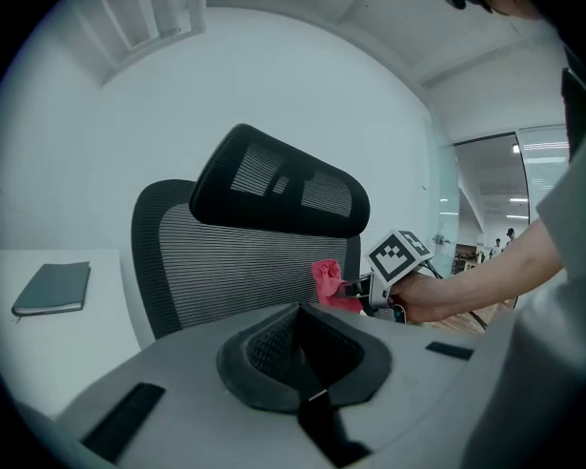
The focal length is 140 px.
Between the spot at (255,131) and the spot at (223,184), the lens is nearest to the spot at (223,184).
The spot at (177,301) sits 7 inches from the camera.
Between the spot at (348,196) and the spot at (281,314), the one lying at greater depth is the spot at (348,196).
